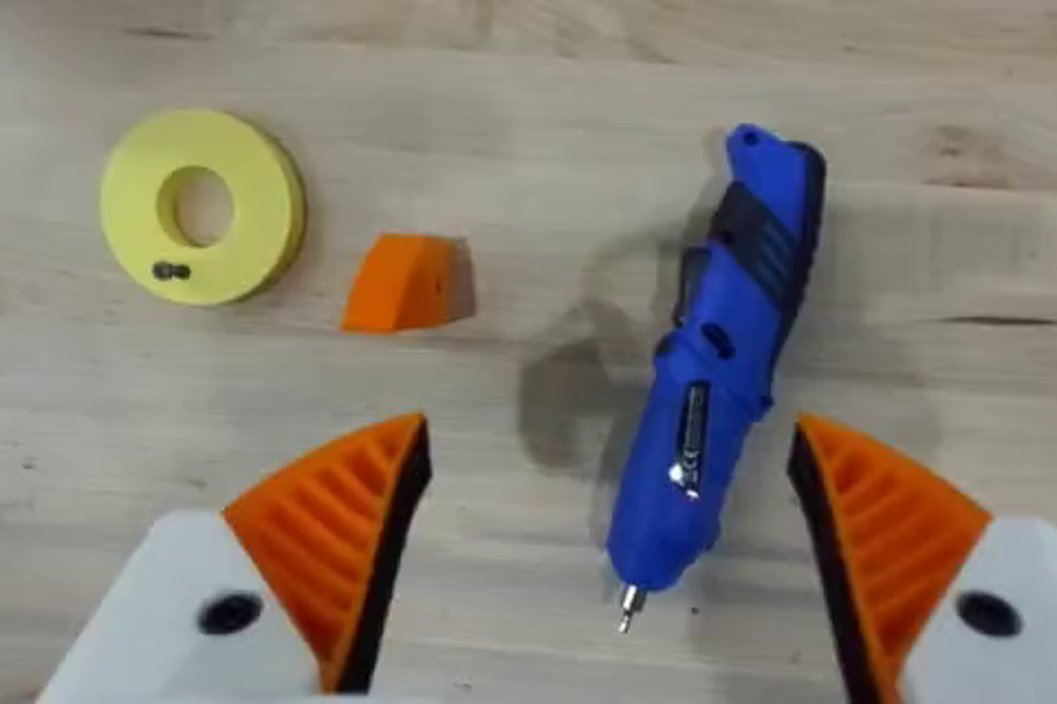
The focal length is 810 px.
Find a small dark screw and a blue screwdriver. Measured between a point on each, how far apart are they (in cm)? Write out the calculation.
Small dark screw: pixel (168, 271), depth ≈ 35.9 cm
Blue screwdriver: pixel (745, 271), depth ≈ 33.6 cm
Offset in the image plane ≈ 25.3 cm
Depth offset = 35.9 - 33.6 = 2.3 cm
Total distance = sqrt(offset in the image plane^2 + depth offset^2) = sqrt(25.3^2 + 2.3^2) = 25.4 cm
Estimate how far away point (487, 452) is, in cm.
39.0
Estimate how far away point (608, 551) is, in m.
0.363
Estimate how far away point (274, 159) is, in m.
0.363
